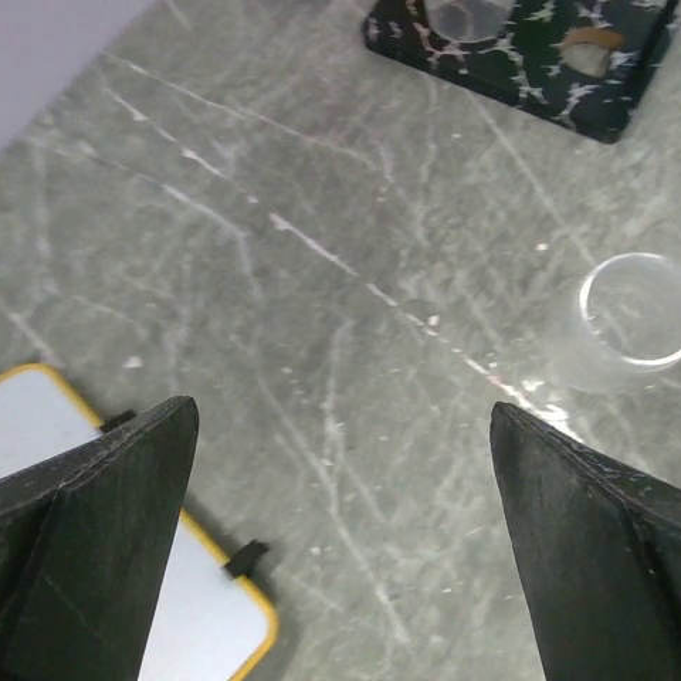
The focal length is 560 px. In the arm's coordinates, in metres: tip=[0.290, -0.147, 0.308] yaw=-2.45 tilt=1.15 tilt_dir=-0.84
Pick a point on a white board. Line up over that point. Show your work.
White board: at (19, 419)
Going straight down, the gripper lands at: (389, 474)
Error right in the image: about -0.284 m
Error up in the image: about 0.038 m
Image right, in the arm's axes = (cos(yaw), sin(yaw)) = (cos(-2.45), sin(-2.45)) = (-0.770, -0.638)
Image up, in the arm's axes = (-sin(yaw), cos(yaw)) = (0.638, -0.770)
Move = error right * image right + error up * image up = -0.284 * (-0.770, -0.638) + 0.038 * (0.638, -0.770) = (0.243, 0.152) m
Goal = tip + move = (0.290, -0.147) + (0.243, 0.152) = (0.533, 0.005) m
Distance to move = sqrt(0.243^2 + 0.152^2) = 0.287 m
Lined up to begin with (within 0.02 m)? 0.287 >= 0.02, so no
